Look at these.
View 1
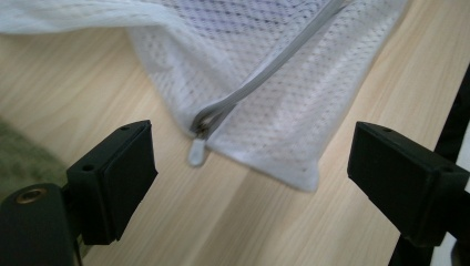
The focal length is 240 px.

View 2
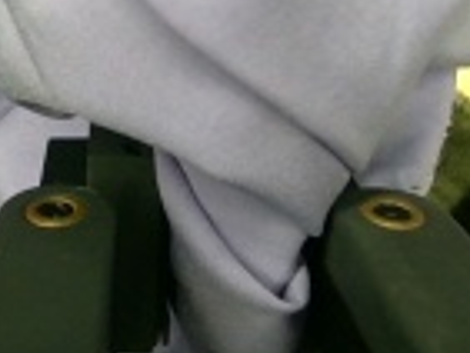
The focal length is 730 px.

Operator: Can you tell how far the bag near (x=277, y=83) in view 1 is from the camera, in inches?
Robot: 7.6
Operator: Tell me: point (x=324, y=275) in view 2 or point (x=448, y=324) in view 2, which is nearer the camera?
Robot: point (x=448, y=324) in view 2
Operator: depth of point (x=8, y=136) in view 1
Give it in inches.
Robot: 6.9
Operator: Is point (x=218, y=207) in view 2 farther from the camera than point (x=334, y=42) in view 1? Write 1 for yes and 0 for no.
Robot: 0
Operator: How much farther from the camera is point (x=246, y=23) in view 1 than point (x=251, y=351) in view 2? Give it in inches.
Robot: 4.7
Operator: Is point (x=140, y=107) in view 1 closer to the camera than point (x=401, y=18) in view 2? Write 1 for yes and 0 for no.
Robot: 0
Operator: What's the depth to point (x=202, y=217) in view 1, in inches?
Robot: 6.7
